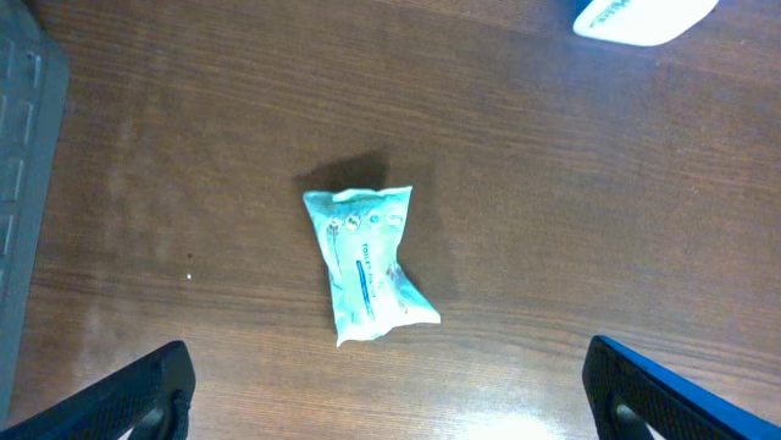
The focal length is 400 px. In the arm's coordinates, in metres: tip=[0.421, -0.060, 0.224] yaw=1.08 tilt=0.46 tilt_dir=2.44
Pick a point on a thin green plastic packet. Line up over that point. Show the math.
Thin green plastic packet: at (359, 215)
Where the gripper would land: (362, 264)
Error right in the picture ≈ -0.002 m
Error up in the picture ≈ 0.036 m
Picture right, in the arm's axes = (cos(yaw), sin(yaw)) = (cos(1.08), sin(1.08)) = (0.471, 0.882)
Picture up, in the arm's axes = (-sin(yaw), cos(yaw)) = (-0.882, 0.471)
Move = error right × picture right + error up × picture up = -0.002 × (0.471, 0.882) + 0.036 × (-0.882, 0.471) = (-0.033, 0.015) m
Goal = tip + move = (0.421, -0.060) + (-0.033, 0.015) = (0.388, -0.045) m
Distance to move = √((-0.033)² + 0.015²) = 0.036 m
Lined up before moving (within 0.02 m)? 0.036 ≥ 0.02, so no
